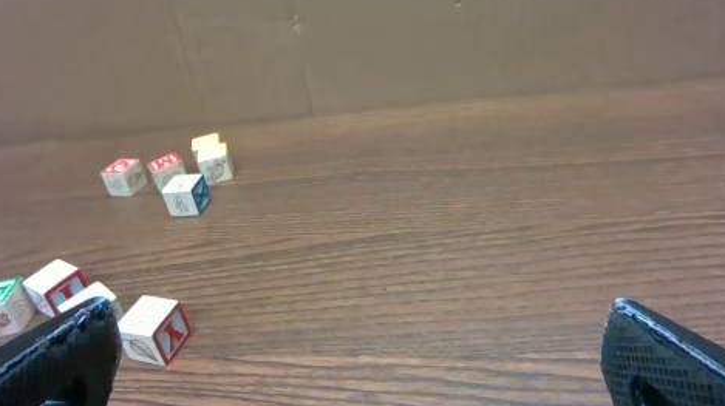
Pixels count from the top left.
Reading the picture as a north-up map, is the whitish block at (153, 326) further north than the pale wooden block at (184, 192)? -> No
Shove the white block at (57, 281) toward the pale wooden block at (184, 192): does it go right or left in this picture? -> Right
If I widen the canvas only on the side where the white block at (57, 281) lies relative to the gripper, do I extend the left or right edge? -> Left
If a waterline drawn on the image rose steadily from its bottom edge, which of the white block at (57, 281) or the pale wooden block at (184, 192) would it reach first? -> The white block
Is the pale wooden block at (184, 192) closest to the right or left edge of the photo? -> Left
Someone says the whitish block at (153, 326) is nearer to the camera than the pale wooden block at (184, 192). Are they right? -> Yes
